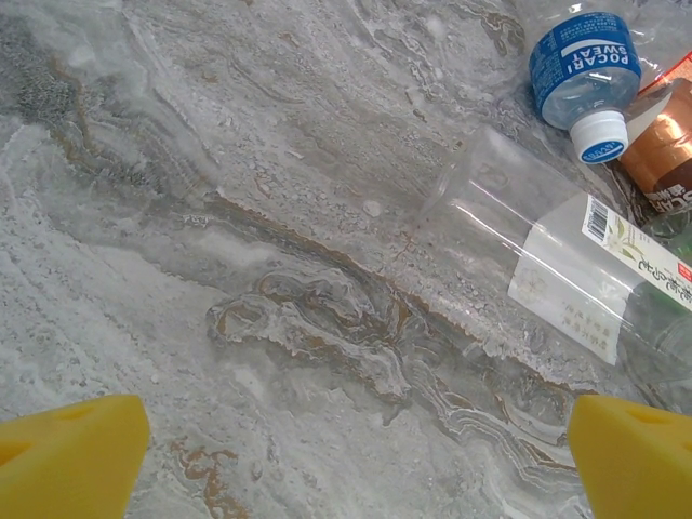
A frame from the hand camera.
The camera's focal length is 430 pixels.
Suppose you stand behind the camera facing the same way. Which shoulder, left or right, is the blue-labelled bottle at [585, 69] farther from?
left
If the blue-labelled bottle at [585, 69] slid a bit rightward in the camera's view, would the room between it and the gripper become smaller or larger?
larger
